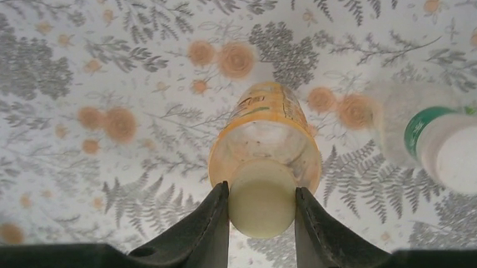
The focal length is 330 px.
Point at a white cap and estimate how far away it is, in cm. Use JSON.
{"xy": [261, 206], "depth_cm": 14.5}
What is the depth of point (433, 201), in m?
0.380
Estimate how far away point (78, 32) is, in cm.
39.4
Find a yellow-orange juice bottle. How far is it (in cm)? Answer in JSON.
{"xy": [261, 187], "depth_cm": 14.6}
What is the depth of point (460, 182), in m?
0.171
